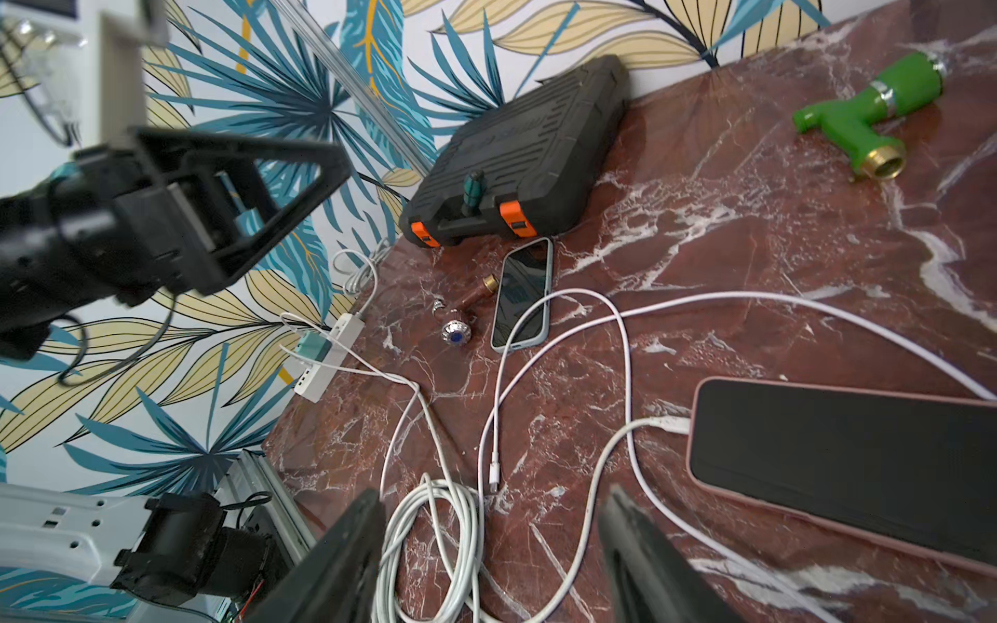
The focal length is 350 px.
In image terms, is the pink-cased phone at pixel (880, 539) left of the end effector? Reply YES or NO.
NO.
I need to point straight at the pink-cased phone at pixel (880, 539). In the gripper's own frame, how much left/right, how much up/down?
Right 7.6 in / down 3.4 in.
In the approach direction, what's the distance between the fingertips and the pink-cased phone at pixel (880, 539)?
Approximately 1.8 in.
